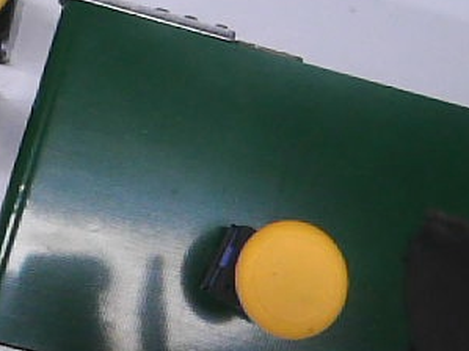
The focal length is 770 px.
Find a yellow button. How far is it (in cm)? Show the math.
Location: (289, 267)
Edge pixels: (291, 221), (291, 339)
Apparent size = 339 - 221 = 118 px
Actual size ≈ 3.7 cm
Depth = focal length * actual size / apparent size = 770 * 3.7 / 118 = 24.1 cm
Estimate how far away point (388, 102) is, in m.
0.350
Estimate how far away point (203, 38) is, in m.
0.344
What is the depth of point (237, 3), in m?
0.423
